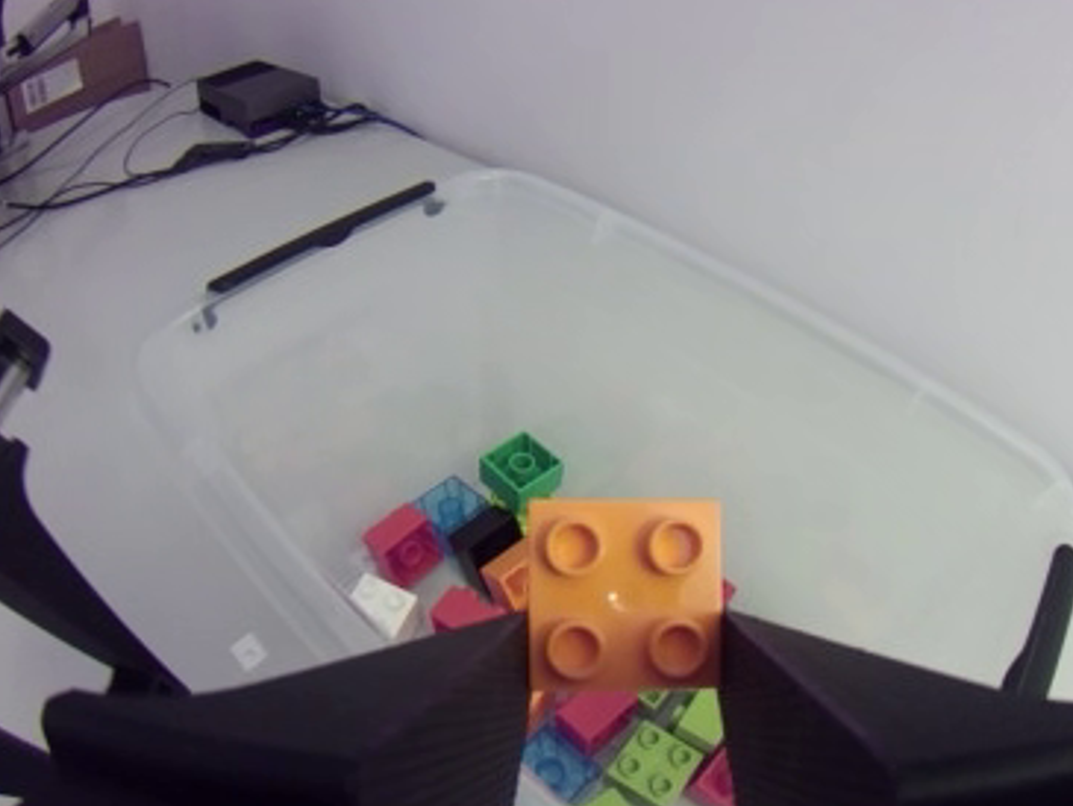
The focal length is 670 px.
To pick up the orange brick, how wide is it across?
About 3.0 centimeters across.

